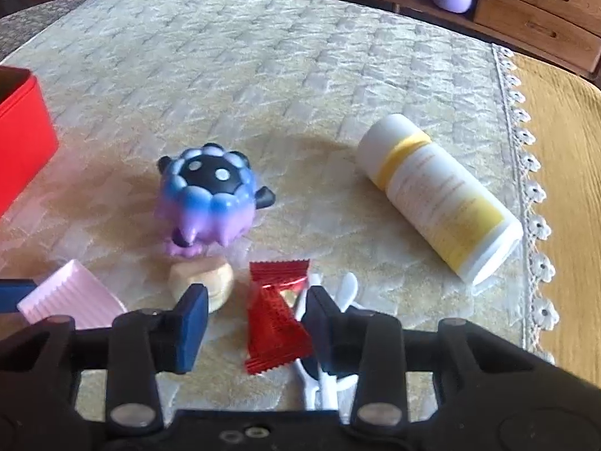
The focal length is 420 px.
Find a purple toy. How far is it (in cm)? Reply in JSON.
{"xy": [209, 197], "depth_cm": 19.8}
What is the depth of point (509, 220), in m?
0.185
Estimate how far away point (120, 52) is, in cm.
38.2
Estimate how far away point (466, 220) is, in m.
0.193
